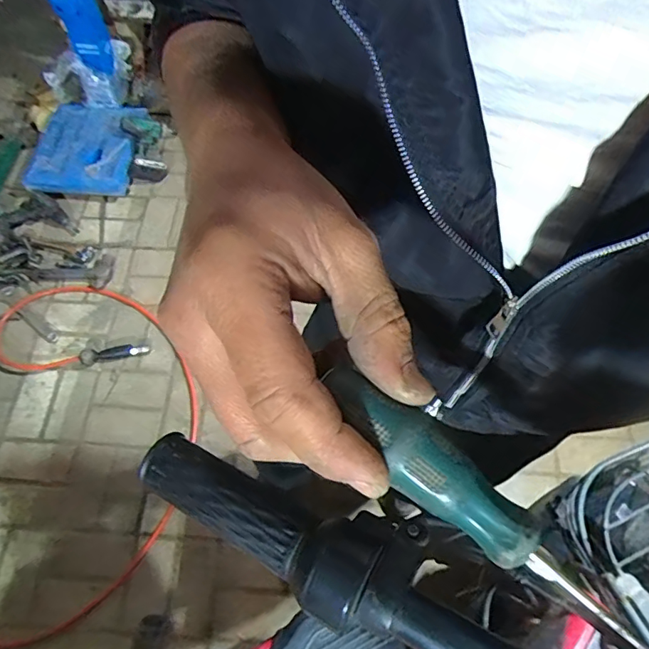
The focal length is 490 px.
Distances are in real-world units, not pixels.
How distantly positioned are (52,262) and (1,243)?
12.8cm

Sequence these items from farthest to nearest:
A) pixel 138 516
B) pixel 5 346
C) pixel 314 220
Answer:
pixel 5 346
pixel 138 516
pixel 314 220

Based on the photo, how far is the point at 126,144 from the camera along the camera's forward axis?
4.705 ft

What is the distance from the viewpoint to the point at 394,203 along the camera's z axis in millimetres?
310

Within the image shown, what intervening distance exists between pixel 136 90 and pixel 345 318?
175.5 centimetres

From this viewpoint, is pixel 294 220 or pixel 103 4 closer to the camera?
pixel 294 220

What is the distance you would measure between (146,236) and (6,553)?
83.4 centimetres

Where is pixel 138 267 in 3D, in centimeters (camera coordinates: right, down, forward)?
(-50.5, -15.5, 132.9)

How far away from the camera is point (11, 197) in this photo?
52.42 inches

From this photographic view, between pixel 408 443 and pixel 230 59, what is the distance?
21.7cm

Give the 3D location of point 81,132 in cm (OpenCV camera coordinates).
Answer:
(-70.1, -55.3, 141.2)

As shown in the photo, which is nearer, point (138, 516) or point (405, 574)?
point (405, 574)

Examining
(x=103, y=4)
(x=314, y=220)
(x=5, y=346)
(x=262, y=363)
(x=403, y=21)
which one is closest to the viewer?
(x=262, y=363)

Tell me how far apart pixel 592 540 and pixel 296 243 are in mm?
490

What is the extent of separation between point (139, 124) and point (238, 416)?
1560 mm

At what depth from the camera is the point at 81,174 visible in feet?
4.443

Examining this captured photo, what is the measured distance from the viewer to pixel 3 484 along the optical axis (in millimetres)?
1099

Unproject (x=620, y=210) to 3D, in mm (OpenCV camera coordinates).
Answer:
(132, -51, 219)

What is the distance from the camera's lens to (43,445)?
1142 mm

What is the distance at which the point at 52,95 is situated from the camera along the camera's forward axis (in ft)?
4.706

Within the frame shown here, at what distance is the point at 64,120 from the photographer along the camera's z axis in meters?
1.417

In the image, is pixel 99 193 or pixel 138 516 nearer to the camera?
pixel 138 516

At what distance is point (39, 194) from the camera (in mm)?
1331
